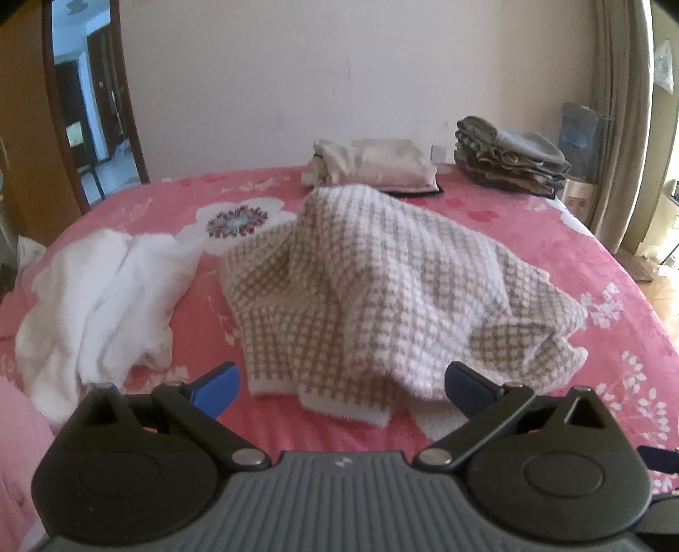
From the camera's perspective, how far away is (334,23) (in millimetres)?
1151

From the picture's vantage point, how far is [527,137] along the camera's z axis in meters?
0.68

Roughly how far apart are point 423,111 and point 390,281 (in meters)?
1.50

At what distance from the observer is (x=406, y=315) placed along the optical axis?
0.787 feet

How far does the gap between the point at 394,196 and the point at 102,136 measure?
239.7 cm

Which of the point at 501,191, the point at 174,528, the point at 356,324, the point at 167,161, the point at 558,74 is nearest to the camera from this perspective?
the point at 174,528

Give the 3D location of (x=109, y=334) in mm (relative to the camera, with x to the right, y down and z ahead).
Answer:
(-282, 57, 301)

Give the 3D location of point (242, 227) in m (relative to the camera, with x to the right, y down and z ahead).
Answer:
(-0.193, -0.116, 0.578)

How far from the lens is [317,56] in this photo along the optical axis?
1273 millimetres

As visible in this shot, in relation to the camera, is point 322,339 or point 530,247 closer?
point 322,339

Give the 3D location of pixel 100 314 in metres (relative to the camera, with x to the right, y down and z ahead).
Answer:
(-0.298, 0.033, 0.301)

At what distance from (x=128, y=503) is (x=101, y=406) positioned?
4.9cm

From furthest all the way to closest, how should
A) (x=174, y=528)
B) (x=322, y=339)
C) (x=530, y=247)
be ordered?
(x=530, y=247) → (x=322, y=339) → (x=174, y=528)

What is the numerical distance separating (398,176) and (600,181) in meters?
1.35

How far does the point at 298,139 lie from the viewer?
5.170ft

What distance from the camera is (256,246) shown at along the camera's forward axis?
443 millimetres

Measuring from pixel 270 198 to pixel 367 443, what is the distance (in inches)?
22.19

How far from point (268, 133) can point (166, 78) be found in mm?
788

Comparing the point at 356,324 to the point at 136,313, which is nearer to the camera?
the point at 356,324

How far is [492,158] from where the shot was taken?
2.082 feet

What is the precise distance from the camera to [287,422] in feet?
0.93

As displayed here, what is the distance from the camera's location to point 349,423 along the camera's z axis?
0.28m
